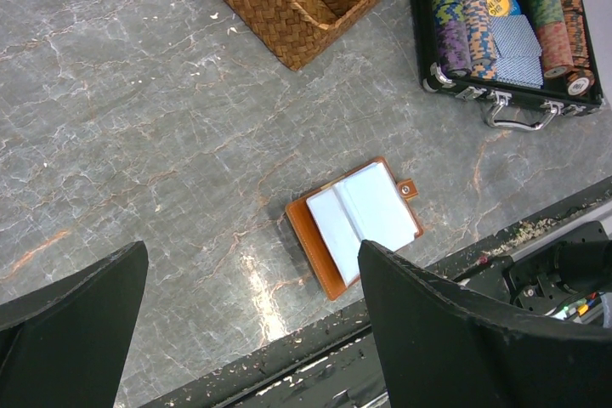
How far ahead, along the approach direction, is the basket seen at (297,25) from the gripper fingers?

29.1cm

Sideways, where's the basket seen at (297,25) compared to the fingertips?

right 4.4cm

